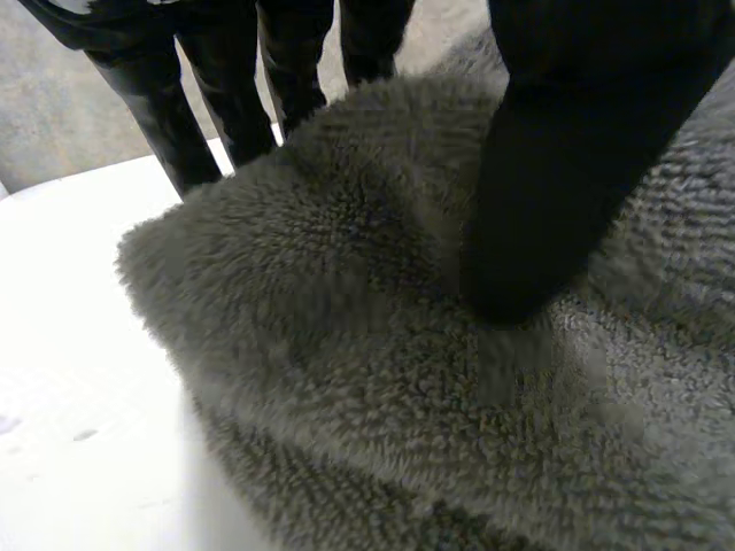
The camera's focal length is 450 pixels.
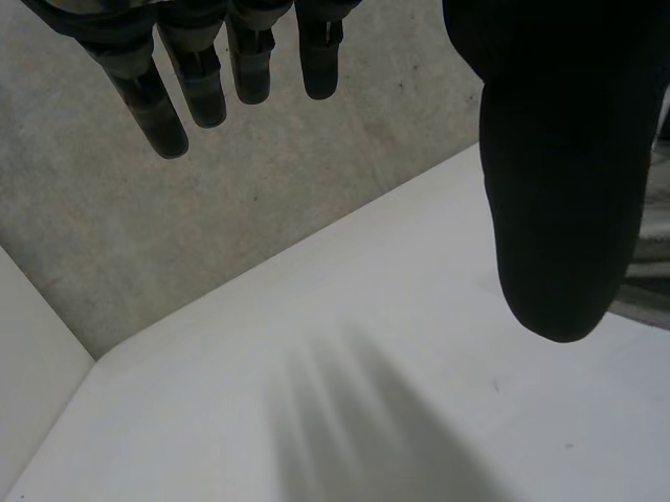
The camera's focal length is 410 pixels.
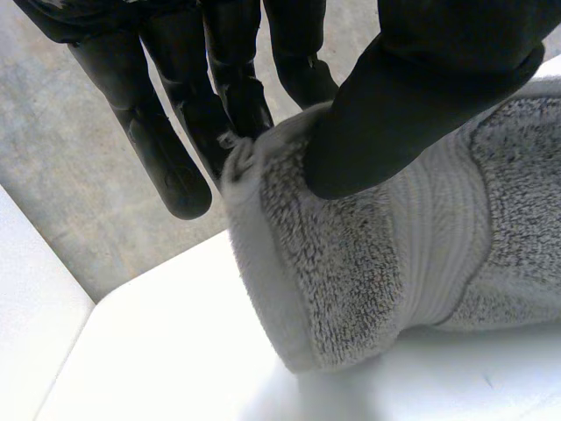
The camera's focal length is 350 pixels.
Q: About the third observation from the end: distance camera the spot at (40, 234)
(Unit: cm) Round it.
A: 41
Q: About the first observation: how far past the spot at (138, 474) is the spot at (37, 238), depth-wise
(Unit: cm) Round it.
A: 26
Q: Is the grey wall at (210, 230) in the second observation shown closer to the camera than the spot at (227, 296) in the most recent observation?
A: No.
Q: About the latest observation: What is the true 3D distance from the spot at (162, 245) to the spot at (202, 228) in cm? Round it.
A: 8
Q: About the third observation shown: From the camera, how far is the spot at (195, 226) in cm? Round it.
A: 67
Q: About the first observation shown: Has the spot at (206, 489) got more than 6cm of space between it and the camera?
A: Yes.
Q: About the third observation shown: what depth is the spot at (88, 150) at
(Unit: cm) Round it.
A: 59
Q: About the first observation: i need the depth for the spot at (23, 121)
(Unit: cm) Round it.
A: 62
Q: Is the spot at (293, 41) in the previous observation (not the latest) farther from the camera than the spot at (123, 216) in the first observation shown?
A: Yes.
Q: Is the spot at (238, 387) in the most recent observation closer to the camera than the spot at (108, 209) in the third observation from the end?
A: Yes.
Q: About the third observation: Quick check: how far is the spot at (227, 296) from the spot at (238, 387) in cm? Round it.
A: 16
